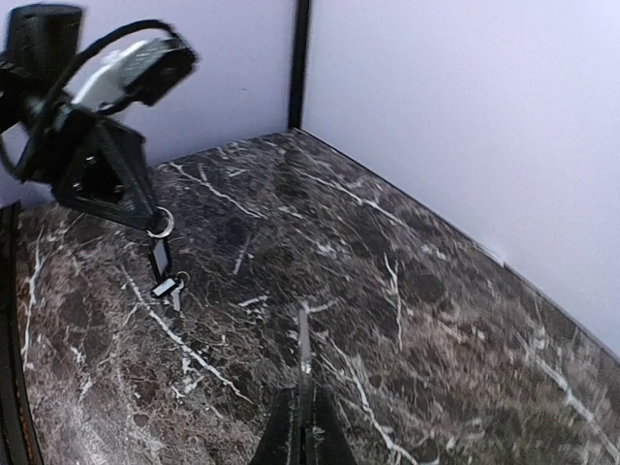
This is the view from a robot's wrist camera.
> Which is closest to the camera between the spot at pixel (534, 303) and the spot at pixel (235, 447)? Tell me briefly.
The spot at pixel (235, 447), by the look of it.
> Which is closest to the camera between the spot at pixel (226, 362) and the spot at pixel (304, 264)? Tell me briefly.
The spot at pixel (226, 362), by the look of it.
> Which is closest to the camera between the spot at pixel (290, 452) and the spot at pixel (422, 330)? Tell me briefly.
The spot at pixel (290, 452), by the look of it.
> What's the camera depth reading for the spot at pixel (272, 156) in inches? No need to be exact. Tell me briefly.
It's 28 inches away.
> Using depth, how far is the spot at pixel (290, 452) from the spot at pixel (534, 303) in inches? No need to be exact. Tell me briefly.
Straight line: 21 inches.
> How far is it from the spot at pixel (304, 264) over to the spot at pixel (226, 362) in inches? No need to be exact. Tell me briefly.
Looks like 7 inches.
